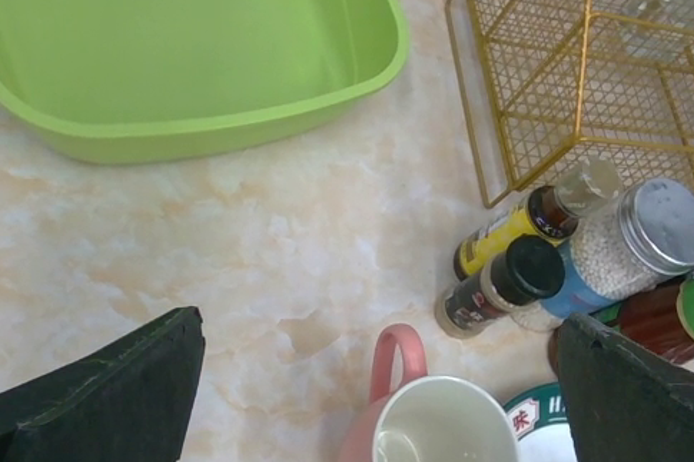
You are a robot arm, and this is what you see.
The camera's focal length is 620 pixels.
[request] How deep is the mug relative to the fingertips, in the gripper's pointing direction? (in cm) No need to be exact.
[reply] 7 cm
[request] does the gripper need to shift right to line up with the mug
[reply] Yep
